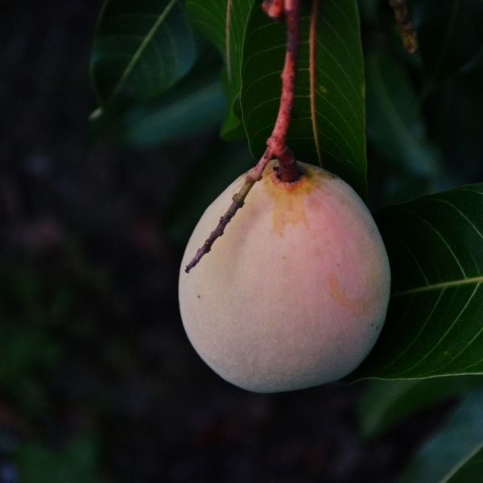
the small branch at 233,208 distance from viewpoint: 18.2in
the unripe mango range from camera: 18.5in
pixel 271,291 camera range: 18.5in
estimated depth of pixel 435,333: 19.9in
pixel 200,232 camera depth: 19.3in
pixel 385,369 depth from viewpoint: 20.0in
